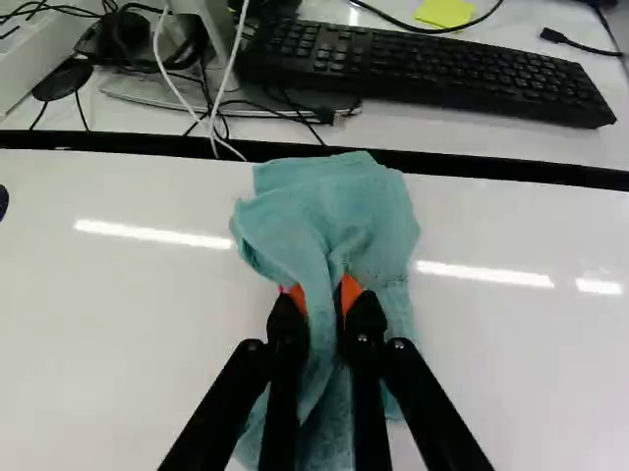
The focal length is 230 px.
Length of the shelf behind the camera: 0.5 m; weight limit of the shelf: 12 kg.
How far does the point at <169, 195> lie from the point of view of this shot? Its depth is about 25.1 centimetres.
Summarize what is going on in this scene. A dark two-fingered gripper is pinching a teal cloth over a shiny white table. Behind it, across a dark gap, is another white surface with a black keyboard, a headset, tangled cables and a yellow-green piece of paper.
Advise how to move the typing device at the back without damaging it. Lift it level, supporting both ends.
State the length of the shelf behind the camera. 0.5 m
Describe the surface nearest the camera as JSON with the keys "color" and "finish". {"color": "white", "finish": "glossy"}
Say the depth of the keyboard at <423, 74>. Around 27.1 centimetres.
